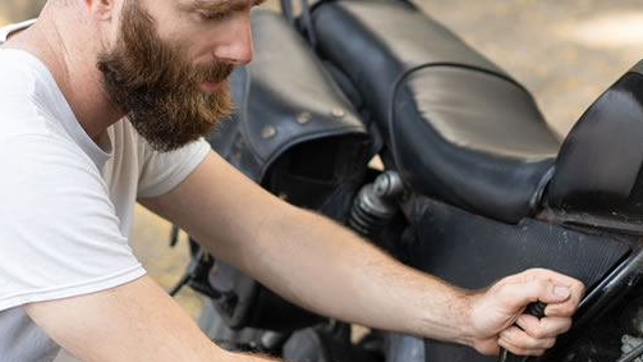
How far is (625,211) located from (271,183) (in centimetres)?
89

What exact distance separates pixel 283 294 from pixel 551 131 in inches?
22.5

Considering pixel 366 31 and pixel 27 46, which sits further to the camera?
pixel 366 31

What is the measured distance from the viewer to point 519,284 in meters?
1.86

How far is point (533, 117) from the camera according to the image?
7.88 ft

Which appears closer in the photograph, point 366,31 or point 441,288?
point 441,288

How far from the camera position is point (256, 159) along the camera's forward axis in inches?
93.3

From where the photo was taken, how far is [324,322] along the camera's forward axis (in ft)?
8.38

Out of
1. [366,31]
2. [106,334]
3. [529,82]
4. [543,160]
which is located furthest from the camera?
[529,82]

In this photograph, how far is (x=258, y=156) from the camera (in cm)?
235

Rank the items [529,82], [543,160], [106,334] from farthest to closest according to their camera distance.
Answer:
[529,82] > [543,160] > [106,334]

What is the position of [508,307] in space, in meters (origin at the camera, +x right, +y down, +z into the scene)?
(0.27, 0.19, 1.88)

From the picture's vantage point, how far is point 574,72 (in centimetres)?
435

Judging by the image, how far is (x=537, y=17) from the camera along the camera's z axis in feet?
15.9

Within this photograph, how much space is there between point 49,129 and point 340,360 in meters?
0.98

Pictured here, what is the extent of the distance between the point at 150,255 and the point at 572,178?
213 cm

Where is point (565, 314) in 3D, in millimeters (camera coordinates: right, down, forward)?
(344, 187, 1801)

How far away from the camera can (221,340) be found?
106 inches

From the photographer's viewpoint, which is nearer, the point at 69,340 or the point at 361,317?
the point at 69,340

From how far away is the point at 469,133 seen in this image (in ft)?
7.13

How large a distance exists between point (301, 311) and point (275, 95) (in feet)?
1.42

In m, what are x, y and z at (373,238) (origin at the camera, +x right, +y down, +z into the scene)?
(0.10, 0.10, 2.34)

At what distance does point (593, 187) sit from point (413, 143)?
1.88 feet
